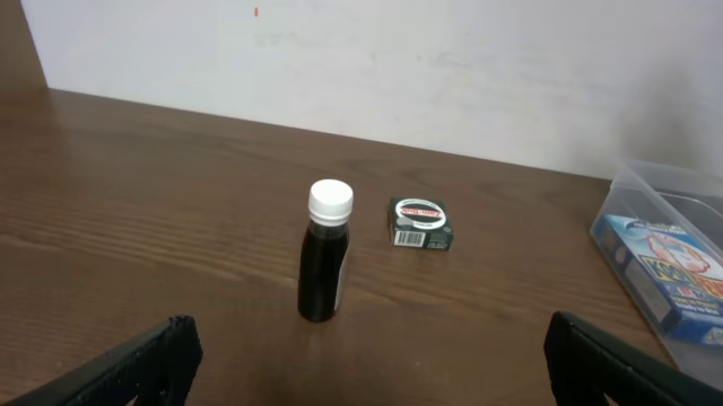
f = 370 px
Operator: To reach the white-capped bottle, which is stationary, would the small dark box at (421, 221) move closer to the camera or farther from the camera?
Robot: closer
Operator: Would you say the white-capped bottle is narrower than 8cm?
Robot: yes
